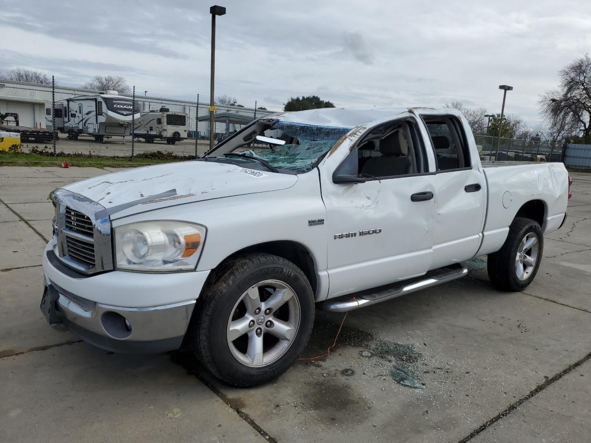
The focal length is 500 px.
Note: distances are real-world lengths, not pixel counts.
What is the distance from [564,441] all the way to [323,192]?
1.96 meters

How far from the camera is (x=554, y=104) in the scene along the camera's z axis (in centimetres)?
4056

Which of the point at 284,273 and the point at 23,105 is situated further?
the point at 23,105

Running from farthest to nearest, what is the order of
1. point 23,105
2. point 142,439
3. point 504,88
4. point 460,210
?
1. point 23,105
2. point 504,88
3. point 460,210
4. point 142,439

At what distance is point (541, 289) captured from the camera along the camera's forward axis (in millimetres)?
5371

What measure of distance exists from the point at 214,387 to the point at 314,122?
2.17 m

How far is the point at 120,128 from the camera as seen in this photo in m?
28.9

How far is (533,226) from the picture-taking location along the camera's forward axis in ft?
16.4

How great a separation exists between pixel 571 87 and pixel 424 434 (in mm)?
44533

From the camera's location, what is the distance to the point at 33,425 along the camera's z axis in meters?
2.64

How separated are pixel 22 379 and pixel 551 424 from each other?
3150mm

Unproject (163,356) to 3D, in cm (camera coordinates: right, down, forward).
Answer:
(-92, 94, 348)

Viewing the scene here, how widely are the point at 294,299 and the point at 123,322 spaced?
3.34 feet

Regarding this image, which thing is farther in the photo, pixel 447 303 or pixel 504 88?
pixel 504 88

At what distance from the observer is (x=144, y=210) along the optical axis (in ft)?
8.96

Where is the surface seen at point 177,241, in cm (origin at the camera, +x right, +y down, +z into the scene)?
(-64, 11, 271)

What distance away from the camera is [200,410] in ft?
9.36

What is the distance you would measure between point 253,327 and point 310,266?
0.58 m

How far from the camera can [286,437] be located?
2.64 meters

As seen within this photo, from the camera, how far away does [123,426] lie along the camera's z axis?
2.66 m

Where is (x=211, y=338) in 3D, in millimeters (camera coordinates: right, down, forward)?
(-469, 652, 2791)

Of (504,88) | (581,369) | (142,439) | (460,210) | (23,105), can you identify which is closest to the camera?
(142,439)

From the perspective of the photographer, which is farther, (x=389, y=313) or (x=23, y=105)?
(x=23, y=105)
